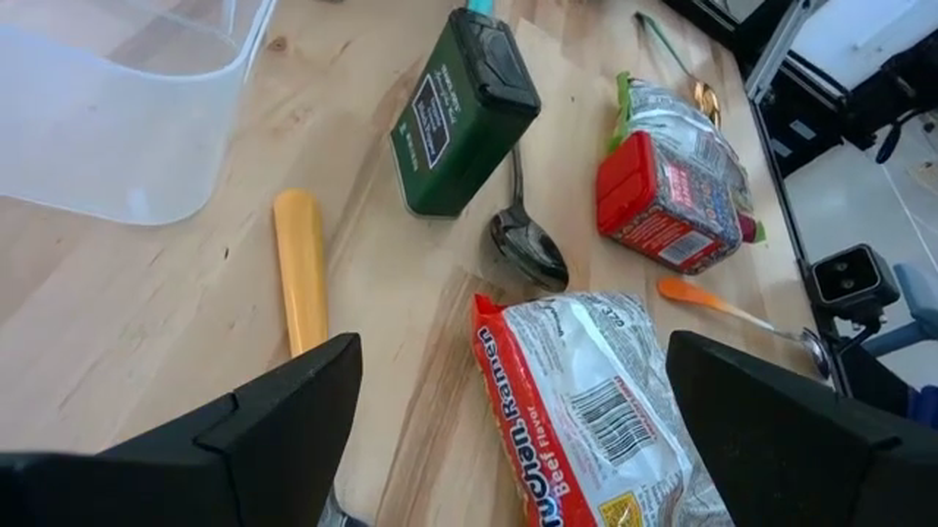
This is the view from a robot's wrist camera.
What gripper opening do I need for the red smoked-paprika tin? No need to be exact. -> Just about 0.07 m.
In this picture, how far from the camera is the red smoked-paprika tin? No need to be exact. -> Roughly 0.29 m.
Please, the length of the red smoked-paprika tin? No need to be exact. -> That's around 0.10 m.
